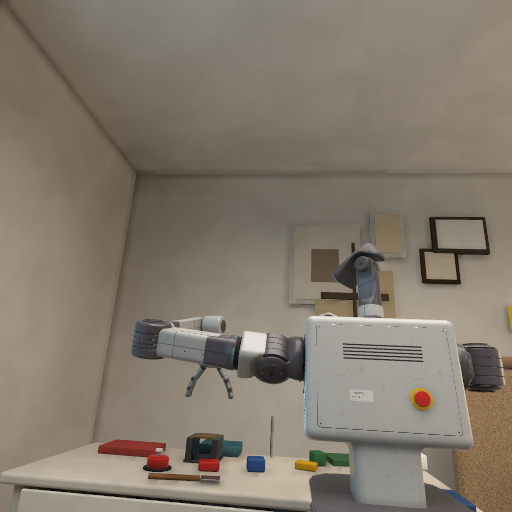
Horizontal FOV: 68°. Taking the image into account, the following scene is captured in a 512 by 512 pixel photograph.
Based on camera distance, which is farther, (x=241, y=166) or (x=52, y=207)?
(x=241, y=166)

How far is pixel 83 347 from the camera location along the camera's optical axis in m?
2.41

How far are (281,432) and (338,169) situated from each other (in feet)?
6.34

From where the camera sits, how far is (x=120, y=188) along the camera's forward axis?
113.02 inches

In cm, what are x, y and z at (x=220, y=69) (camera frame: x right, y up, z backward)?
(-19.1, 100.1, -201.9)

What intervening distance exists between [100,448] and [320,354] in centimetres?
121.8

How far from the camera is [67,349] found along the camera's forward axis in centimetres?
224.1

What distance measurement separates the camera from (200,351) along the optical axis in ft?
3.22

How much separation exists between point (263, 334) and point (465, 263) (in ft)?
7.25

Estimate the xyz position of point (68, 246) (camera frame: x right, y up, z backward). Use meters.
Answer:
(-1.112, 0.056, -2.231)

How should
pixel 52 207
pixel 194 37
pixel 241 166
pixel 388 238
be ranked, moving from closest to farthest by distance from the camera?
pixel 194 37 → pixel 52 207 → pixel 388 238 → pixel 241 166

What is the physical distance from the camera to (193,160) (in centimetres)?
289.5

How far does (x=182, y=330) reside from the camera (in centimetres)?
101.3

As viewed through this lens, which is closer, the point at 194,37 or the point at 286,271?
the point at 194,37

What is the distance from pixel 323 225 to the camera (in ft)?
9.20

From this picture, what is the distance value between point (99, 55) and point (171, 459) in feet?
6.53

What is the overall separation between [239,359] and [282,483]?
2.056 feet

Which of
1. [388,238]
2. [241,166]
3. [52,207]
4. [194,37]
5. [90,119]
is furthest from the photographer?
[241,166]

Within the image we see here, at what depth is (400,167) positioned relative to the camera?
9.314 ft

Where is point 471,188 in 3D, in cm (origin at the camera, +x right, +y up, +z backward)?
(161.9, 50.7, -282.4)

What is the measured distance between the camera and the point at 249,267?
9.187ft

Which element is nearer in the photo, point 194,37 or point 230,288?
point 194,37

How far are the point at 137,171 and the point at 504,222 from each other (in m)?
2.84
